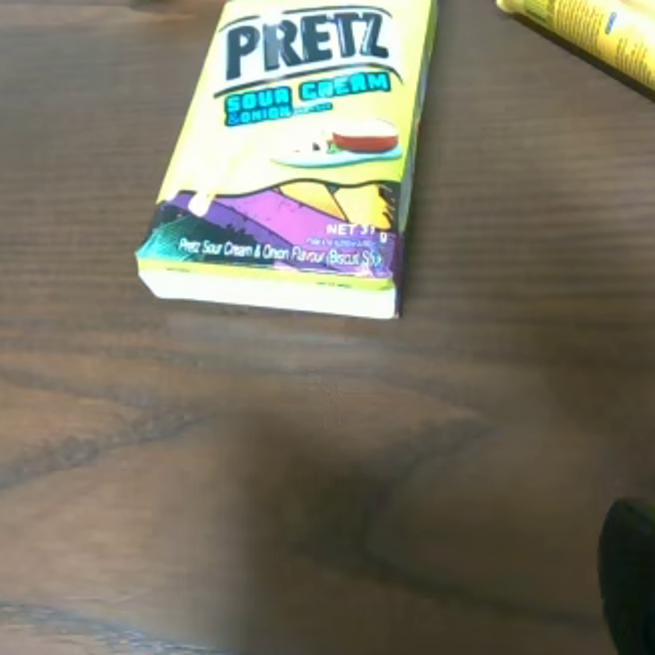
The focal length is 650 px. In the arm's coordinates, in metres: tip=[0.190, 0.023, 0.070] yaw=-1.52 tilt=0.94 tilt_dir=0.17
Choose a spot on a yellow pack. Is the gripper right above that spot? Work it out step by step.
Yellow pack: pixel (283, 205)
Spot straight below the gripper: (322, 606)
Error right in the picture ≈ -0.007 m
Error up in the picture ≈ 0.104 m
Picture right, in the arm's axes = (cos(yaw), sin(yaw)) = (cos(-1.52), sin(-1.52)) = (0.051, -0.999)
Picture up, in the arm's axes = (-sin(yaw), cos(yaw)) = (0.999, 0.051)
Move = error right * picture right + error up * picture up = -0.007 * (0.051, -0.999) + 0.104 * (0.999, 0.051) = (0.104, 0.012) m
Goal = tip + move = (0.190, 0.023) + (0.104, 0.012) = (0.294, 0.035) m
Length of the move = sqrt(0.104^2 + 0.012^2) = 0.105 m
Lined up (within 0.02 m)? 0.105 >= 0.02, so no
